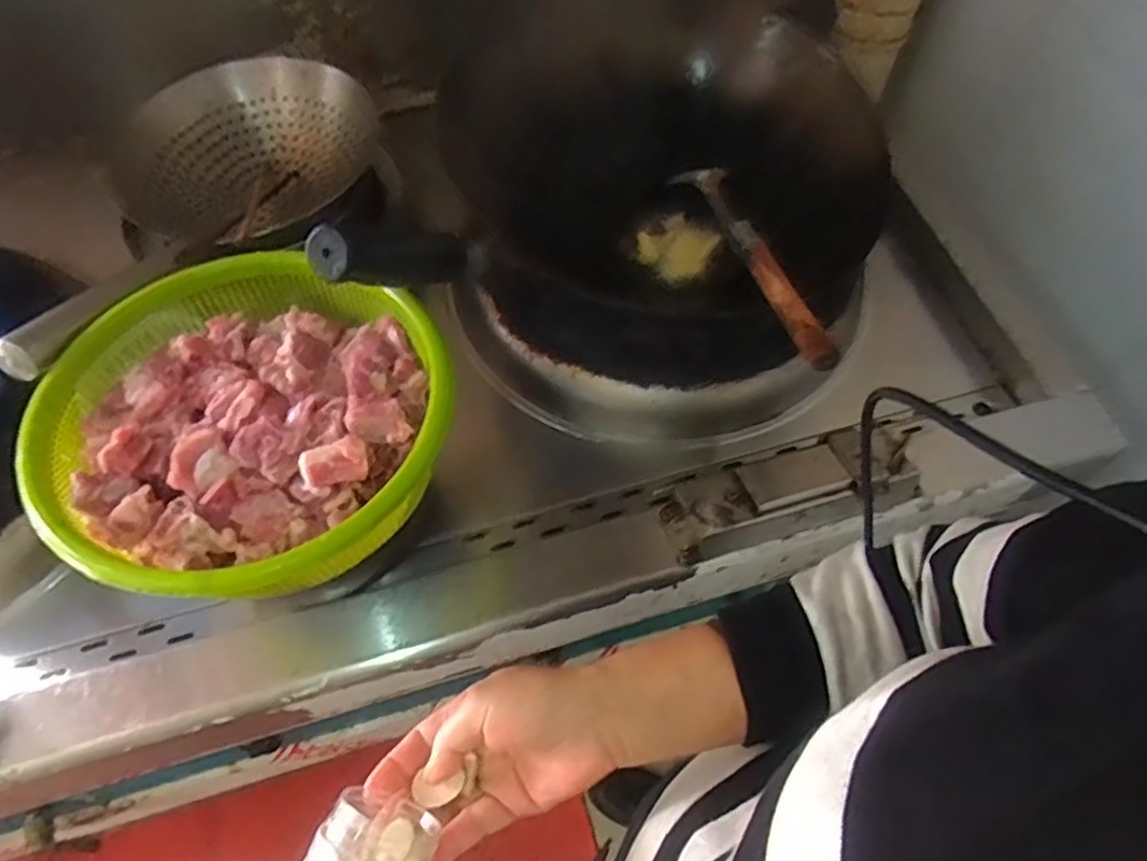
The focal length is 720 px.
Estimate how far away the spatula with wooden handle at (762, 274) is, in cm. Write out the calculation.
Opposite edges: (690, 171), (836, 365)
True size ≈ 21.9 cm
Size in pixels = √((836 − 690)² + (365 − 171)²) = 243 px
Distance from the camera = focal length × true size / size in pixels = 720 × 21.9 / 243 = 64.9 cm
